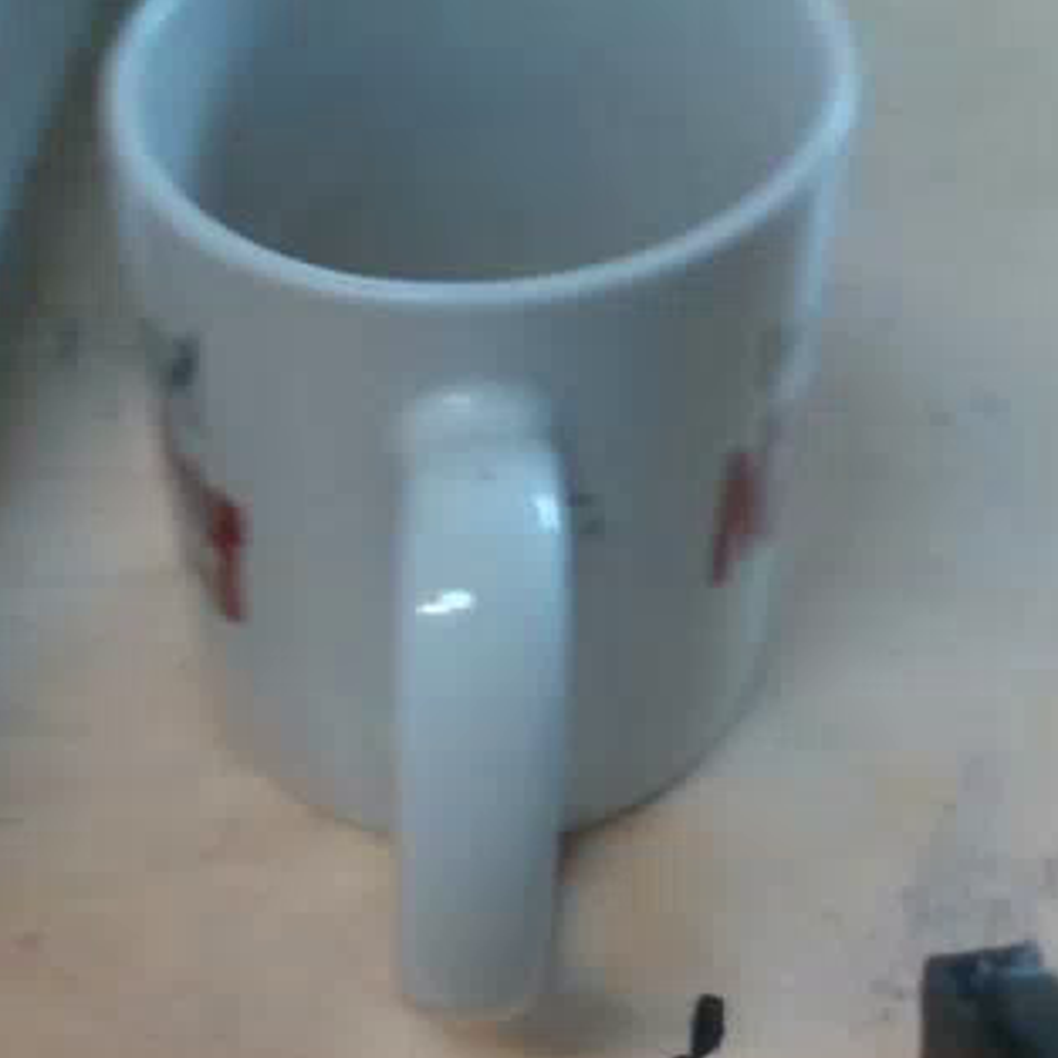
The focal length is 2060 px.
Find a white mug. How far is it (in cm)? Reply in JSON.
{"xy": [478, 143], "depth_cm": 27.0}
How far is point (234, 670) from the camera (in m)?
0.269
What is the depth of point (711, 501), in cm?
23.7
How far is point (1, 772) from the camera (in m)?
0.286
